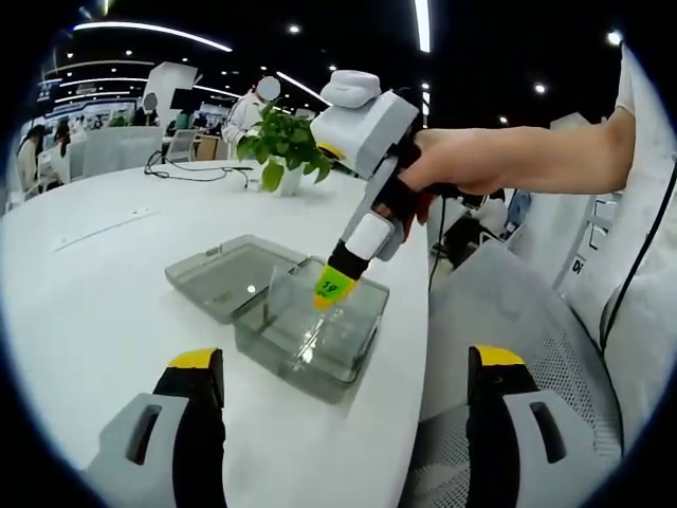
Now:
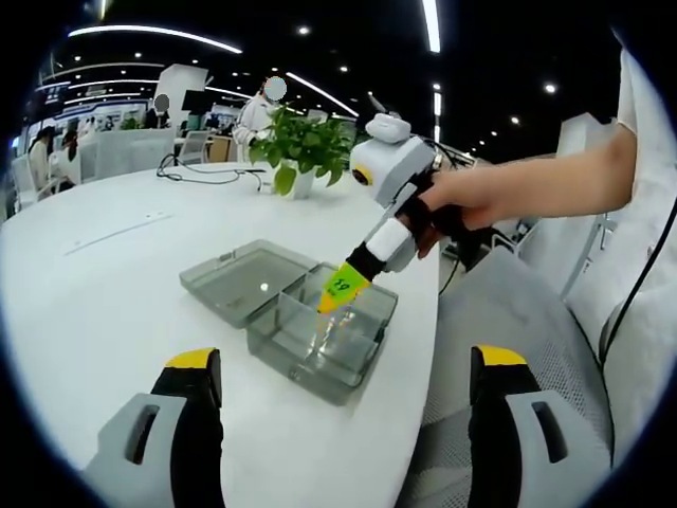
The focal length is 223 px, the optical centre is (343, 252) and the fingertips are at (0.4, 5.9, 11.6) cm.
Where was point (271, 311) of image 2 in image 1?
[259, 306]
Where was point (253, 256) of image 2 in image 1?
[240, 251]
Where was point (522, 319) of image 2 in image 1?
[511, 314]
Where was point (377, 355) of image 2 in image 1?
[370, 350]
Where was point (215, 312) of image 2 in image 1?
[201, 308]
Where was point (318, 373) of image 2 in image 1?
[310, 369]
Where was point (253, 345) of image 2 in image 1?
[241, 341]
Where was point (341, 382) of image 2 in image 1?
[334, 379]
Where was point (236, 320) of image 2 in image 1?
[223, 315]
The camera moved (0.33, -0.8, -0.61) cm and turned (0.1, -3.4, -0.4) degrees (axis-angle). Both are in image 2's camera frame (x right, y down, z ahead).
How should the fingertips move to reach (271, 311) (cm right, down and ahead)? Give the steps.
Same point in image 1: (259, 306)
Lens distortion: small
With the camera's turn undone = (259, 306) rotated by (-0.1, 3.4, 0.4) degrees = (273, 305)
Shift in y = 305 - 311 = -6 px, too small to triangulate
Depth ≈ 21.9 cm
Right of the camera ≈ -7.6 cm
Down from the camera ≈ 6.2 cm
From the fingertips = (right, down, depth) - fingertips = (-7.6, 6.2, 21.9) - (0.4, 5.9, 11.6) = (-8.0, 0.3, 10.3) cm
Is that point where the fingertips would close? no
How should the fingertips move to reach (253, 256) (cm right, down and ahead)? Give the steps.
Same point in image 1: (240, 251)
Lens distortion: small
With the camera's turn undone = (240, 251) rotated by (-0.1, 3.4, 0.4) degrees = (256, 251)
Shift in y = 251 - 256 = -5 px, too small to triangulate
Depth ≈ 31.0 cm
Right of the camera ≈ -13.3 cm
Down from the camera ≈ 0.7 cm
From the fingertips = (right, down, depth) - fingertips = (-13.3, 0.7, 31.0) - (0.4, 5.9, 11.6) = (-13.7, -5.2, 19.4) cm
Is that point where the fingertips would close? no
